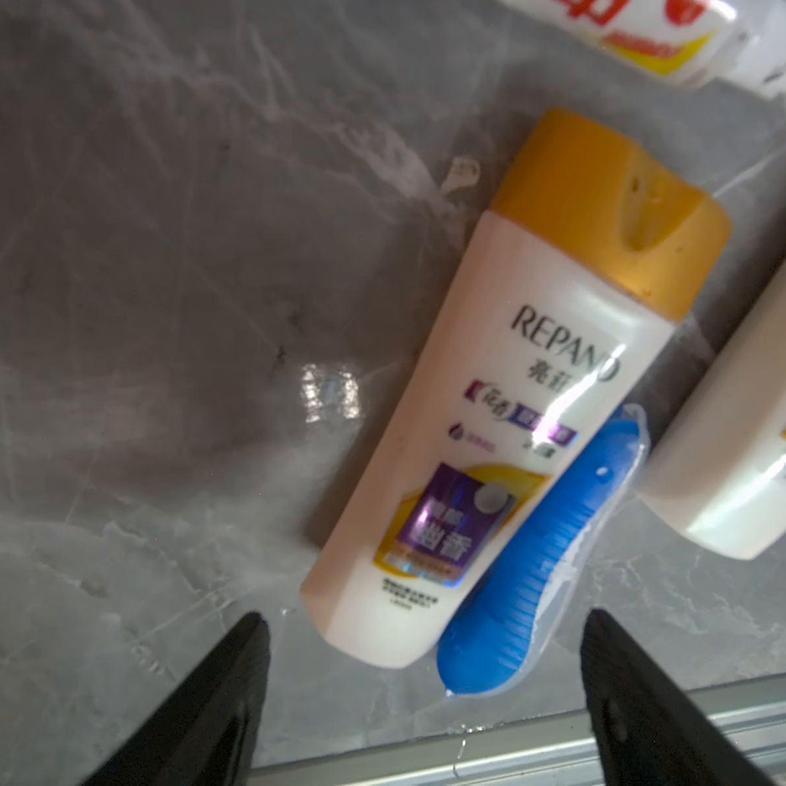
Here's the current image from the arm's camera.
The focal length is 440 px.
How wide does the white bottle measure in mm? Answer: 38 mm
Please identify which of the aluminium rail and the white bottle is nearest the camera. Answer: The white bottle
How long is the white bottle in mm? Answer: 117 mm
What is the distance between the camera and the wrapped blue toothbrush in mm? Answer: 123 mm
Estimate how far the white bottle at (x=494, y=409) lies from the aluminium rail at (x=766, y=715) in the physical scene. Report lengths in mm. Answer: 243 mm
